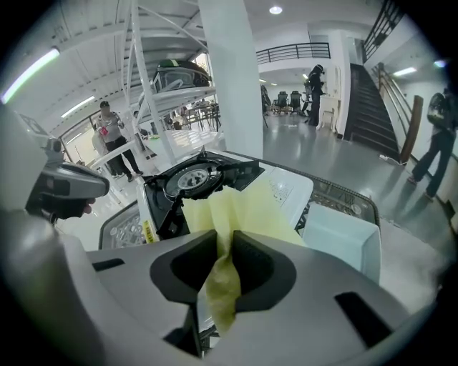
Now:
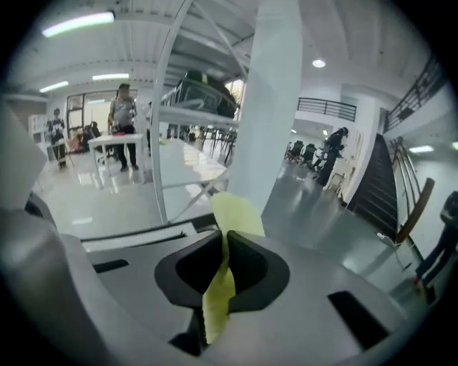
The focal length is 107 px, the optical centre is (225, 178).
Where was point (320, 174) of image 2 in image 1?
[311, 116]
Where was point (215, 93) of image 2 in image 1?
[187, 71]
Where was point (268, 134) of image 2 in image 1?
[241, 85]
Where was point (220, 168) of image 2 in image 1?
[212, 134]
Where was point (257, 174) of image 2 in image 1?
[244, 120]
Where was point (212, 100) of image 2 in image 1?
[187, 77]
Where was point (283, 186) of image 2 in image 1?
[281, 138]
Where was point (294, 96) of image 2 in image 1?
[251, 51]
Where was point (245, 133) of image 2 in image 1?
[222, 92]
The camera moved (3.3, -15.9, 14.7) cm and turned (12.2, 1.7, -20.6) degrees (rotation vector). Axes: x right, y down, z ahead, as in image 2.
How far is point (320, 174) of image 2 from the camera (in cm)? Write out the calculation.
Match in image 1: (311, 116)
Lens distortion: too large to triangulate
Estimated depth ≈ 235.5 cm
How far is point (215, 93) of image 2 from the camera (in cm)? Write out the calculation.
Match in image 1: (187, 71)
Lens distortion: too large to triangulate
Estimated depth ≈ 49.3 cm
